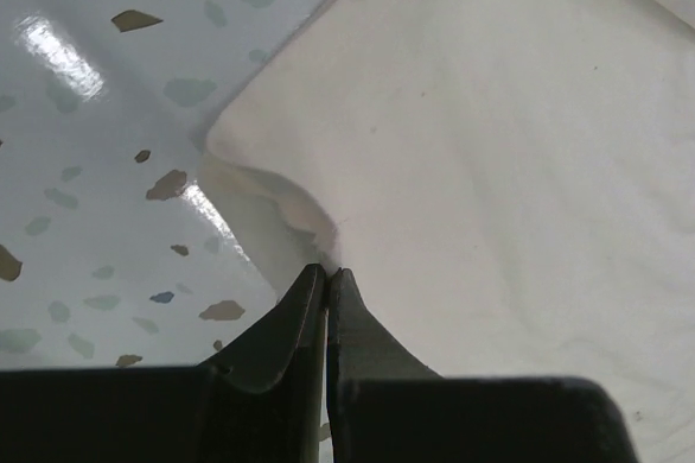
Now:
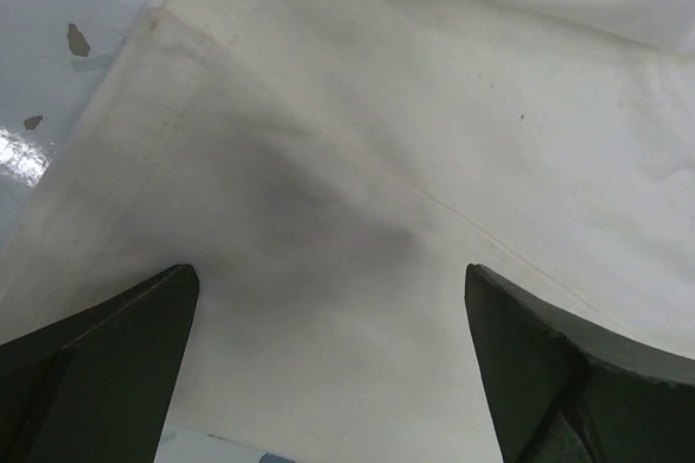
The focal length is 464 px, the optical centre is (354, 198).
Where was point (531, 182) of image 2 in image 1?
[591, 116]
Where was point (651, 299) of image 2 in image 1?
[645, 233]
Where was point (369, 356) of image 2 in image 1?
[455, 208]
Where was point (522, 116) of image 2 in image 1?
[597, 67]
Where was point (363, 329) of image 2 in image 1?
[458, 187]
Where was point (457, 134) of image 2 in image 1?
[554, 66]
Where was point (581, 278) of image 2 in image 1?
[603, 199]
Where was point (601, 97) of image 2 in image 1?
[652, 69]
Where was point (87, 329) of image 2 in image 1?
on the gripper
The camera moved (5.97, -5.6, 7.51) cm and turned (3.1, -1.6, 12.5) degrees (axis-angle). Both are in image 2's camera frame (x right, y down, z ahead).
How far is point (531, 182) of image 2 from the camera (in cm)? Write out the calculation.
Match in image 1: (591, 116)
Lens distortion: small
With the camera's turn undone = (591, 116) rotated by (-3.1, 1.6, -12.5) degrees = (584, 90)
Shift in y = 90 - 182 = -92 px
Pixels from centre = 90 - 198 = -108 px
Depth = (focal length * move down - pixels from centre * move ahead) / shift = (464 * (-5.6) - (-108) * 7.51) / (-92) = (-2598.4 - (-811.08)) / (-92) = -1787.32 / (-92) = 19.4 cm
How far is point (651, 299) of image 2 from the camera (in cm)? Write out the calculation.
Match in image 1: (645, 233)
Lens distortion: small
With the camera's turn undone = (645, 233) rotated by (-3.1, 1.6, -12.5) degrees = (667, 192)
Shift in y = 192 - 299 = -107 px
Pixels from centre = 192 - 198 = -6 px
Depth = (focal length * move down - pixels from centre * move ahead) / shift = (464 * (-5.6) - (-6) * 7.51) / (-107) = (-2598.4 - (-45.06)) / (-107) = -2553.34 / (-107) = 23.9 cm
